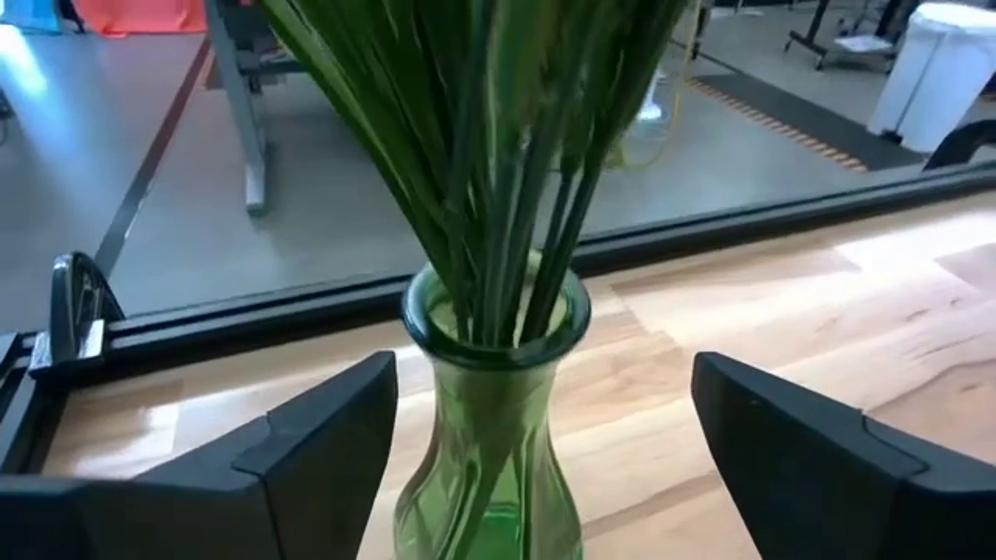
**For the black frame rail at <235, 318>, what's the left/right correction for the gripper? A rough figure will do.**
0.14 metres left

**From the tips of the fingers, how far forward along the approach axis is the black frame rail at <235, 318>? A rough figure will do.**
~0.13 metres

